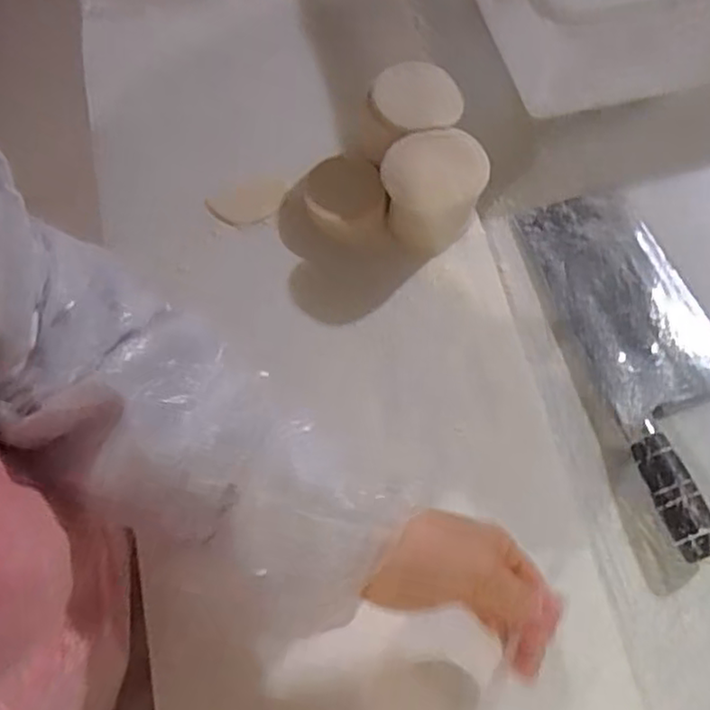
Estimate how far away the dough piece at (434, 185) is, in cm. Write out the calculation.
Endpoints: (430, 129), (430, 258)
True span ~ 9.6 cm
Span in the image = 258 - 129 = 129 px
Focal length ~ 690 px
Distance = focal length * true span / span in the image = 690 * 9.6 / 129 = 51.3 cm
